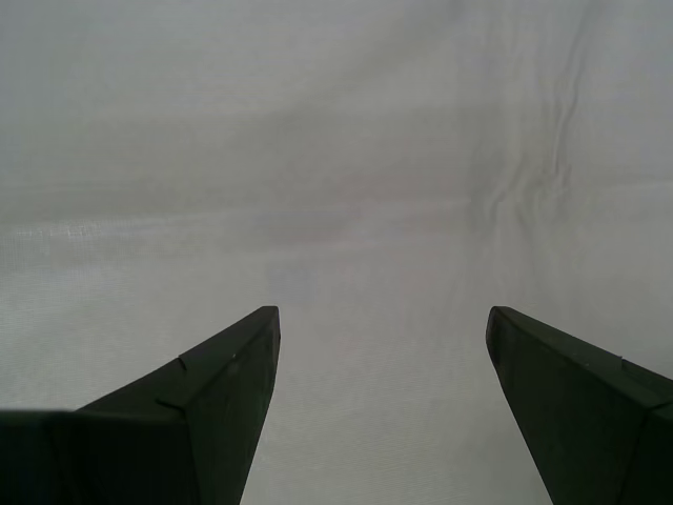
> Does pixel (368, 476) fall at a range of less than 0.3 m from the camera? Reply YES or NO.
YES.
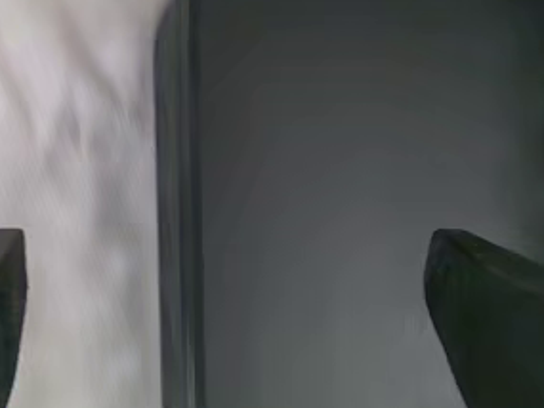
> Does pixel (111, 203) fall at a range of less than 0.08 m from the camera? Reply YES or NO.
NO.
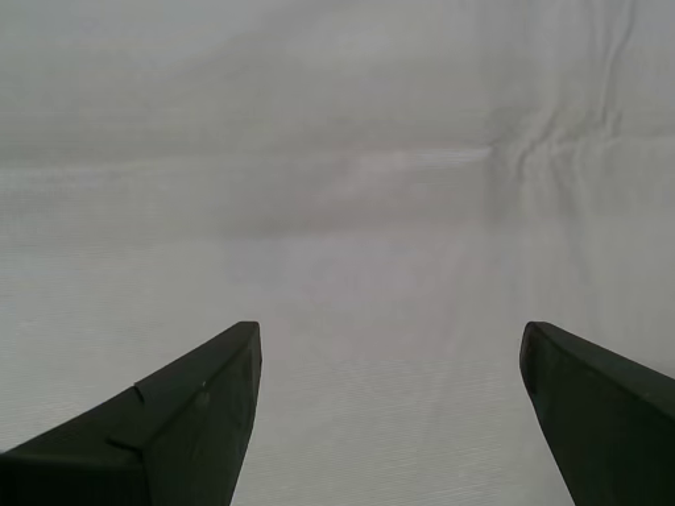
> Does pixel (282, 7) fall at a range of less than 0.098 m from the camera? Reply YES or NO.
NO.
